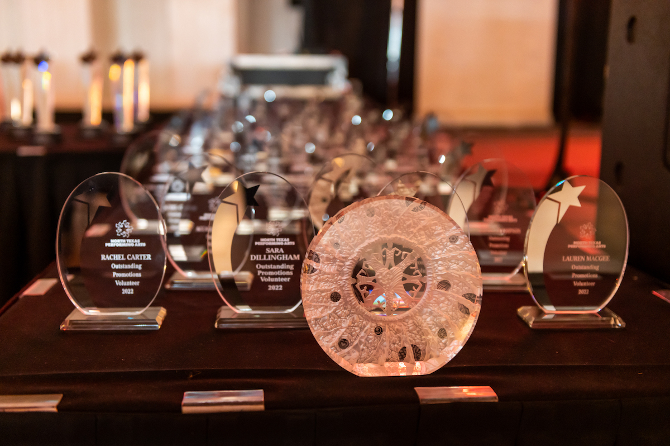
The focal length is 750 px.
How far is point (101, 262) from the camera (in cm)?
87.8
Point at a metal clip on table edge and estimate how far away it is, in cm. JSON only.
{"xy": [455, 394], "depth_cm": 77.9}
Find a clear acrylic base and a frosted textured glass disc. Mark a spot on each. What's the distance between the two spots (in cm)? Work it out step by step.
Clear acrylic base: at (115, 319), depth ~ 88.5 cm
Frosted textured glass disc: at (391, 288), depth ~ 79.8 cm
Offset across the image ~ 32.1 cm
Depth offset = 88.5 - 79.8 = 8.7 cm
Total distance = sqrt(offset across the image**2 + depth offset**2) = sqrt(32.1**2 + 8.7**2) = 33.3 cm
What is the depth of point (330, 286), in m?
0.800
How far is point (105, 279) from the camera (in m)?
0.885
